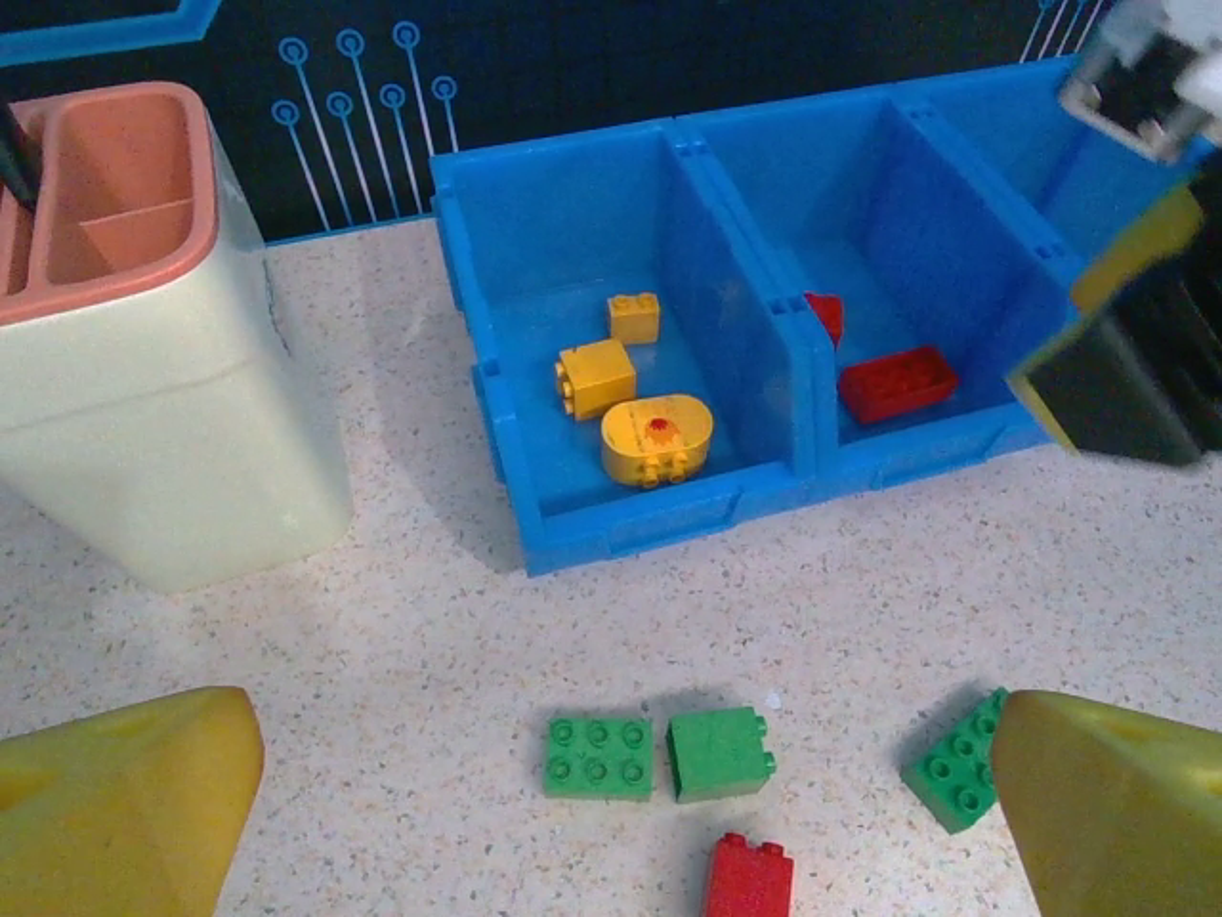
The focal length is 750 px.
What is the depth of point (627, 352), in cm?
49.2
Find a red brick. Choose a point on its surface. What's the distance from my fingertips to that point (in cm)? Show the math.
Where the fingertips would meet: at (620, 730), depth ≈ 9.3 cm
Red brick: at (749, 879), depth ≈ 29.6 cm
Ahead = object depth − fingertip depth = 29.6 − 9.3 = 20.3 cm
Right of the fingertips ≈ 5.4 cm
Down from the fingertips ≈ 13.5 cm
Distance = √(ahead² + right² + down²) = √(20.3² + 5.4² + 13.5²) = 25.0 cm
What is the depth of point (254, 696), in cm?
36.7
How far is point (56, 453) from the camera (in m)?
0.289
